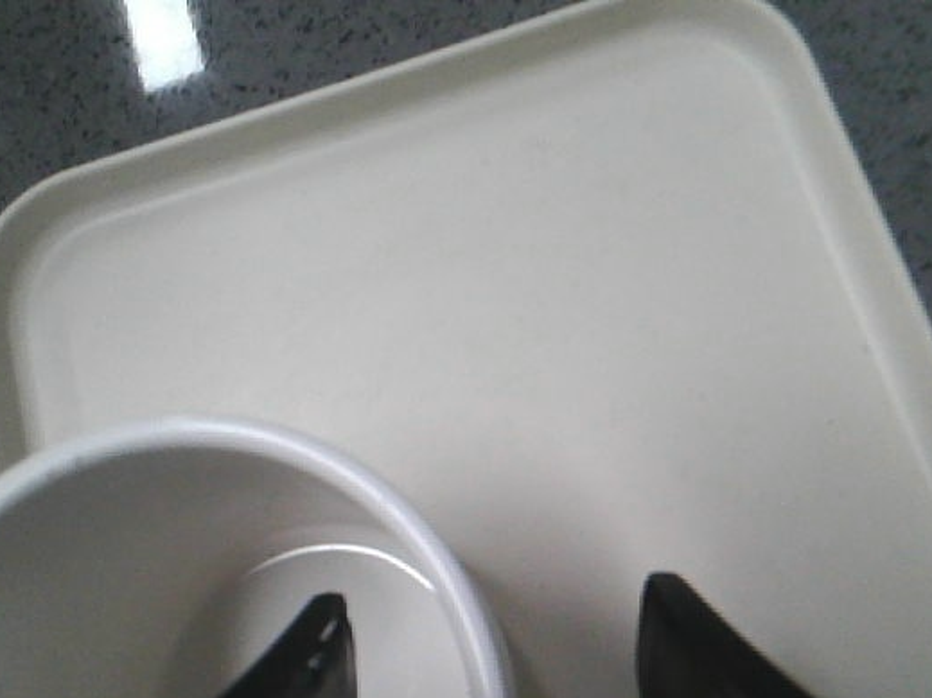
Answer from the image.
> Give the along-axis distance from the fingertip plane to the large cream-white rectangular plate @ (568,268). Report lengths in cm. Round it.
13 cm
> Does the direction the gripper faces take it within 5 cm of the large cream-white rectangular plate?
yep
